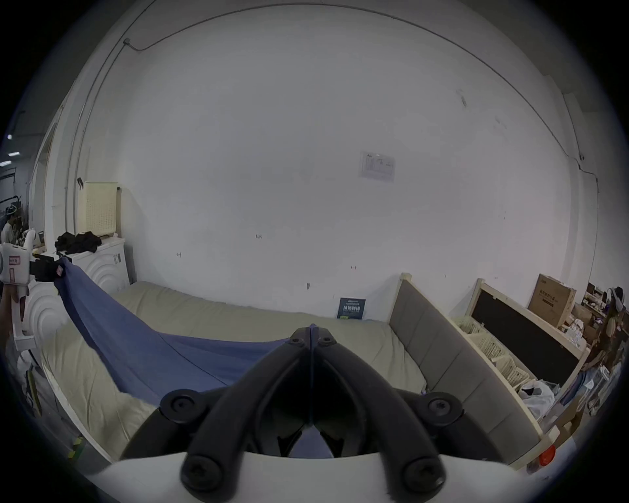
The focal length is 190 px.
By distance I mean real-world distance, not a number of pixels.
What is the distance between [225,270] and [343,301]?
830mm

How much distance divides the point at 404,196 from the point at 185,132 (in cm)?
159.5

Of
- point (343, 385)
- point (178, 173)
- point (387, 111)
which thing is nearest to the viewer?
point (343, 385)

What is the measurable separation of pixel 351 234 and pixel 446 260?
0.759 metres

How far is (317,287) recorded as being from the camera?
1.200m

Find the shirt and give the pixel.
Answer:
[163,354]

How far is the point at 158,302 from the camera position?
36.72 inches

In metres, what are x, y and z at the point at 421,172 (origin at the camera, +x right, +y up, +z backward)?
(0.696, 0.514, -1.012)

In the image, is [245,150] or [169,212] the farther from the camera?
[169,212]

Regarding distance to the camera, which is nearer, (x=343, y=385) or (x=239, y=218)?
(x=343, y=385)

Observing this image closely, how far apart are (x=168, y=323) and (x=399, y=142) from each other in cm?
175.7

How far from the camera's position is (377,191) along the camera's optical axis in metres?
1.055

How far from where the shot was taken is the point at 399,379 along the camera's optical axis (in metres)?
0.637

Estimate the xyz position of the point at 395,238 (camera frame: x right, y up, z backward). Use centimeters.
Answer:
(52.0, 8.5, -112.0)

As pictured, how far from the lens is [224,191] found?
1.059 m

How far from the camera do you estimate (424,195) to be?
1.048 m

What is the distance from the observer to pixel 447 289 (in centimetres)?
120.4

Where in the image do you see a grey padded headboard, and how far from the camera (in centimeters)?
[439,347], 58.5 centimeters

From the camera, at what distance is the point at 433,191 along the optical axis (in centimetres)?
103.7
